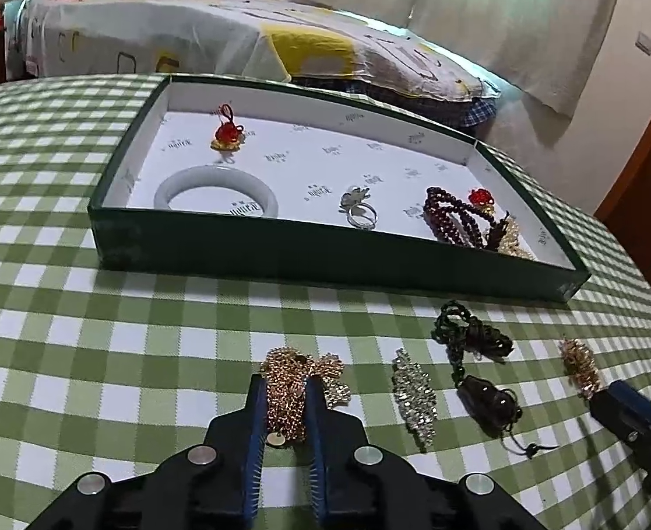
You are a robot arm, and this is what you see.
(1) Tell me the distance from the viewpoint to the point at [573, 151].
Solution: 134.1 centimetres.
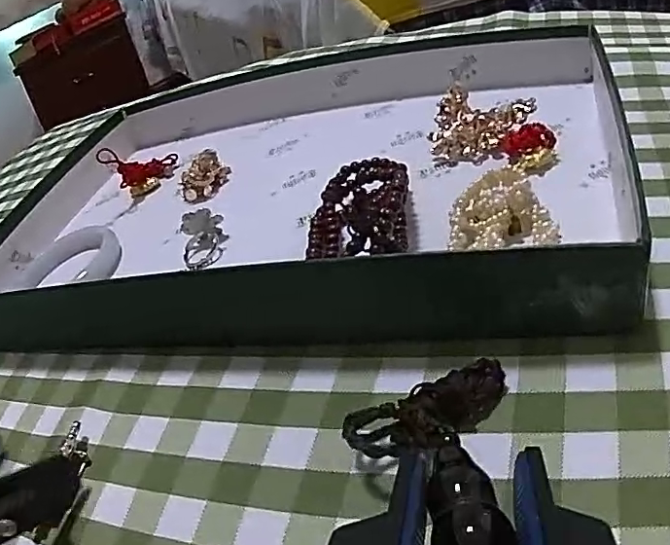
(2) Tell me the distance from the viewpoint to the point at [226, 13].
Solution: 93.2 centimetres.
